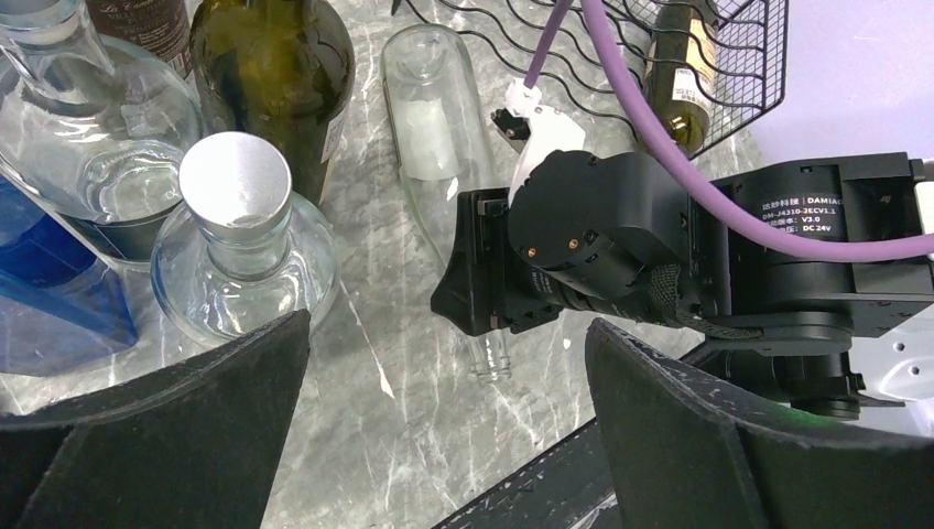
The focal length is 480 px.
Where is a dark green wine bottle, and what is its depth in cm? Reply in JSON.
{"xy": [682, 107], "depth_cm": 49.5}
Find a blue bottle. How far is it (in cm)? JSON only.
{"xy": [66, 322], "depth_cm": 22.8}
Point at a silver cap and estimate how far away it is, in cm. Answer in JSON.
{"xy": [235, 175], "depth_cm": 14.9}
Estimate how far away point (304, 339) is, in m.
0.148
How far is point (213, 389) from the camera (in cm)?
9.2
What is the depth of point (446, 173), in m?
0.454
